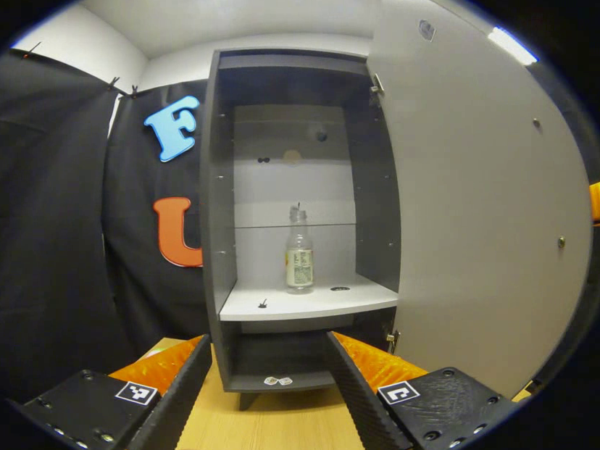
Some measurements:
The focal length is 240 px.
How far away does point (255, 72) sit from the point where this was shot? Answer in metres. The camera is 0.423 m from point (255, 72).
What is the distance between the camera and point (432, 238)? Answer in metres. Depth: 0.331 m.
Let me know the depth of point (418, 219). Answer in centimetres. Its depth is about 36.9 cm.
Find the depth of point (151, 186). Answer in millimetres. It's about 826 mm away.
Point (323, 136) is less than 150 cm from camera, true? yes
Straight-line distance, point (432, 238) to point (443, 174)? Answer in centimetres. Looks like 11.5 cm.
